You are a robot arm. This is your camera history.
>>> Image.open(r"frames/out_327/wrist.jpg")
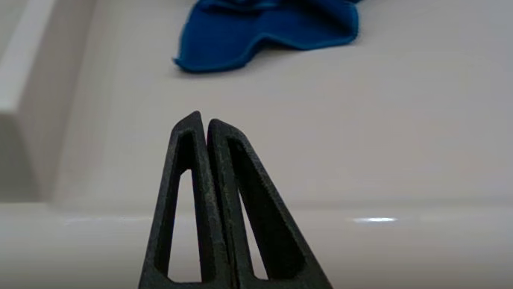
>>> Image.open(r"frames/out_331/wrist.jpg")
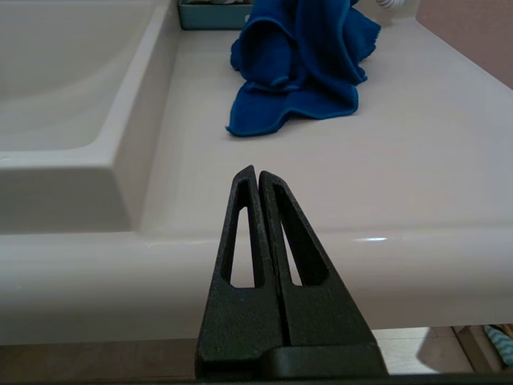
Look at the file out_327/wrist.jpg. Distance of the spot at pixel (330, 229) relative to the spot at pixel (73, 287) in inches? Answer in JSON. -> {"value_in": 4.5}
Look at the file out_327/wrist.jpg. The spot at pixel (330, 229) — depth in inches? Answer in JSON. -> {"value_in": 8.6}
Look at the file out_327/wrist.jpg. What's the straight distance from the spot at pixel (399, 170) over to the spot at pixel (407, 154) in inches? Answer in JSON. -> {"value_in": 0.5}
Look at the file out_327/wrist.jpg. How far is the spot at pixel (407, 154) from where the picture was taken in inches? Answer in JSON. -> {"value_in": 10.3}
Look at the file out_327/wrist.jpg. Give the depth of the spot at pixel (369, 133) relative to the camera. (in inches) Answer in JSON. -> {"value_in": 10.6}
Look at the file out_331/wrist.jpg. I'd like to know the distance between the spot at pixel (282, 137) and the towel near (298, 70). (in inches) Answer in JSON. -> {"value_in": 3.2}
